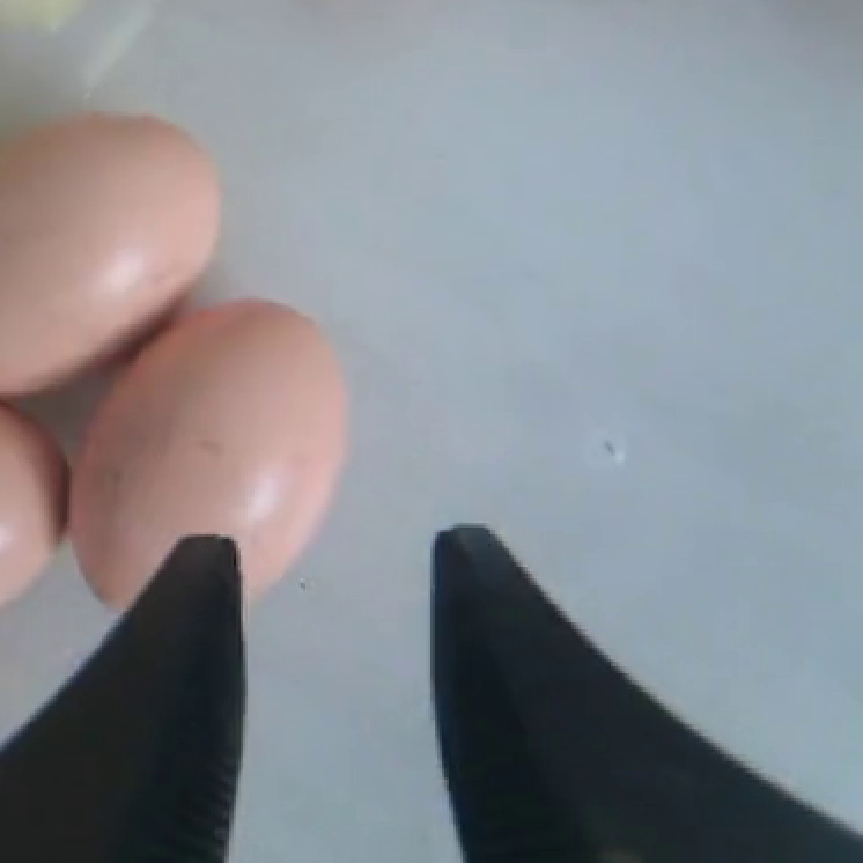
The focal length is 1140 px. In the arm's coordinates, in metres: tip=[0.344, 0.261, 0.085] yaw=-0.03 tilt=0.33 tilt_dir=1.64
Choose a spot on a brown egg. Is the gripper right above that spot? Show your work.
Brown egg: pixel (209, 452)
Spot straight below the gripper: (335, 495)
Gap right in the picture ≈ -0.019 m
Gap up in the picture ≈ 0.007 m
Picture right, in the arm's axes = (cos(yaw), sin(yaw)) = (cos(-0.03), sin(-0.03)) = (1.000, -0.030)
Picture up, in the arm's axes = (-sin(yaw), cos(yaw)) = (0.030, 1.000)
Move = gap right × picture right + gap up × picture up = -0.019 × (1.000, -0.030) + 0.007 × (0.030, 1.000) = (-0.019, 0.008) m
New position = tip + move = (0.344, 0.261) + (-0.019, 0.008) = (0.325, 0.269) m
Length of the move = √((-0.019)² + 0.008²) = 0.021 m
Lined up (within 0.02 m)? 0.021 ≥ 0.02, so no
